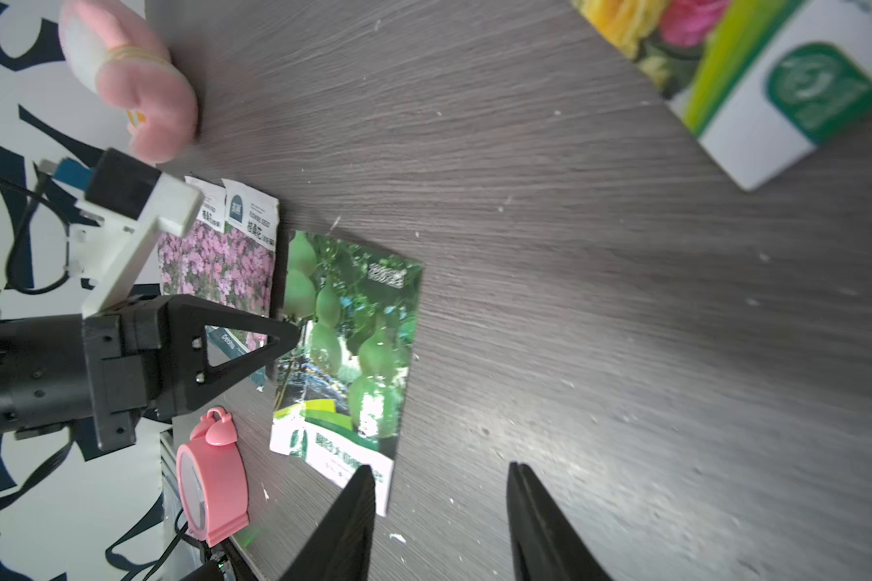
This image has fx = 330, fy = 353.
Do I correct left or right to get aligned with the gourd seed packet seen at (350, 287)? left
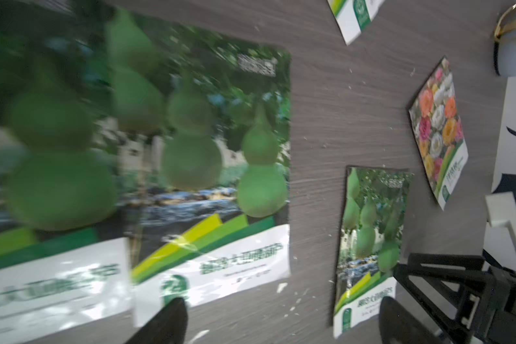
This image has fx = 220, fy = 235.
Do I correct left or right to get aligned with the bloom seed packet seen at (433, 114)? right
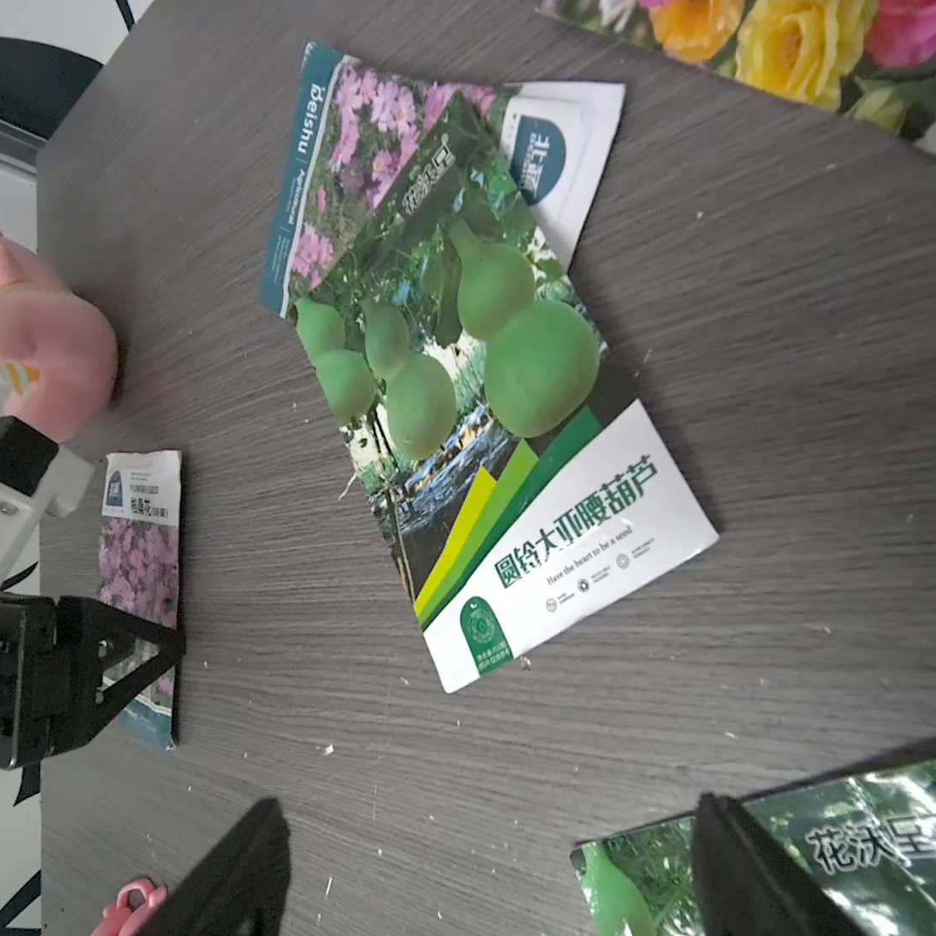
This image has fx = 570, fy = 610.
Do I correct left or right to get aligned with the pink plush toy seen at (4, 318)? left
